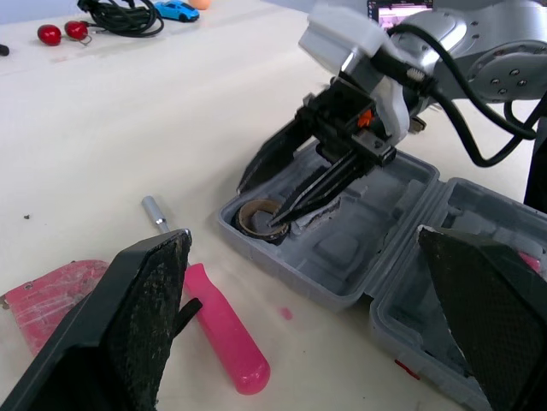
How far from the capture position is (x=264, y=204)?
0.260 m

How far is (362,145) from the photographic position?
205mm

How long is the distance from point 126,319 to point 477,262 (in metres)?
0.074

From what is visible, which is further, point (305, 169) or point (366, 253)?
point (305, 169)

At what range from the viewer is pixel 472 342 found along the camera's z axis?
0.257 feet

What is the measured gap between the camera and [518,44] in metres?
0.206

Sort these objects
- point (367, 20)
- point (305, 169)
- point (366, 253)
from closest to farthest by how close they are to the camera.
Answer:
point (367, 20) → point (366, 253) → point (305, 169)

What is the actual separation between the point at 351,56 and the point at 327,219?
0.430ft

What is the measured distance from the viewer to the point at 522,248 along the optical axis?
10.16 inches

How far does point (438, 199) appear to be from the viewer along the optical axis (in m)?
0.287

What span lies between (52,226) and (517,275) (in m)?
0.262

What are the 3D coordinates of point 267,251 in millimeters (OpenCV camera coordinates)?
(-7, 30, 224)

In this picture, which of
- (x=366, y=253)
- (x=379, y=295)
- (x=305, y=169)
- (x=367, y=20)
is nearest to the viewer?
(x=367, y=20)

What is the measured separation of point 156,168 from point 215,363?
0.575 ft

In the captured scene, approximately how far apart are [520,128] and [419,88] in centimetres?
9.8

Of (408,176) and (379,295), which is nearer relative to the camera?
(379,295)

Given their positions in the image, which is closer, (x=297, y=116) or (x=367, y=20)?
(x=367, y=20)

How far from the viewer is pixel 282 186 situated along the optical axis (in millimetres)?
286

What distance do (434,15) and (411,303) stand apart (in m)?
0.197

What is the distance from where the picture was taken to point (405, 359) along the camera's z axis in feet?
0.614

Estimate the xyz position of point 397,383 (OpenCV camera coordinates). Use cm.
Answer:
(6.6, 9.7, 18.5)

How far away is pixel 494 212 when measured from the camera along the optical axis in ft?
0.964

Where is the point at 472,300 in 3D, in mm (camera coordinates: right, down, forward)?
(45, 21, 77)
